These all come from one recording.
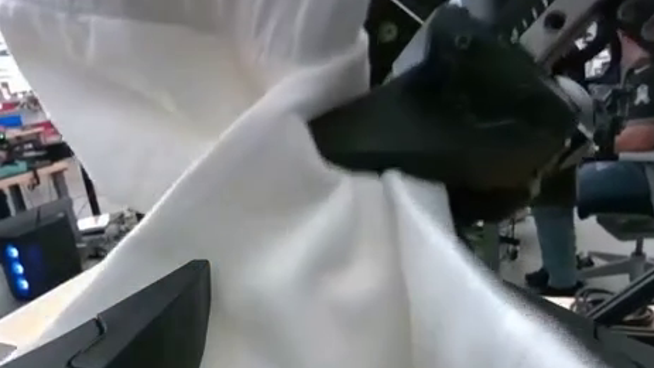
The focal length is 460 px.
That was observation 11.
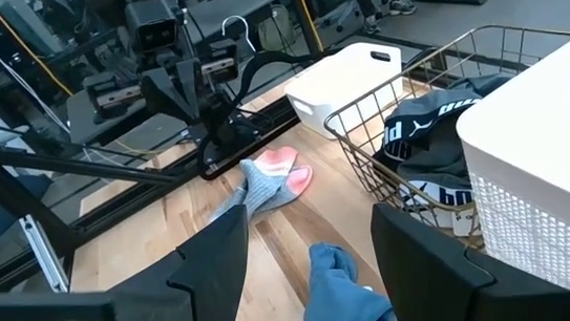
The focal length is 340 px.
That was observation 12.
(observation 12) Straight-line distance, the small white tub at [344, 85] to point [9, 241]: 83.3 inches.
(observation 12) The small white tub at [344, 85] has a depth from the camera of 24.9 inches.
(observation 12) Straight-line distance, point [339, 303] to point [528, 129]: 9.1 inches.
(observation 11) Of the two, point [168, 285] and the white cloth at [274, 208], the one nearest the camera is point [168, 285].
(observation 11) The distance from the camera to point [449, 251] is 3.9 inches.
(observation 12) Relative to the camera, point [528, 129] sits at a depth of 6.7 inches.
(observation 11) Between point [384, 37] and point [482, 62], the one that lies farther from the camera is point [384, 37].
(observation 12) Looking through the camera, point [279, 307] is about 15.6 inches away.
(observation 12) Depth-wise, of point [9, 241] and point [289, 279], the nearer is point [289, 279].
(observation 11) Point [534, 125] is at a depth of 5.7 inches.
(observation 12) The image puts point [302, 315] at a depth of 15.0 inches.
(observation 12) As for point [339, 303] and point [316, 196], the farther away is point [316, 196].
